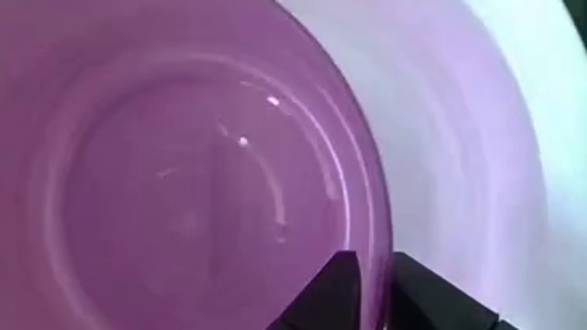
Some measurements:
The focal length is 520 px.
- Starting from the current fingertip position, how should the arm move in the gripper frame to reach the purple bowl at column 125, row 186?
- left 2.5 inches, up 0.3 inches, forward 1.4 inches
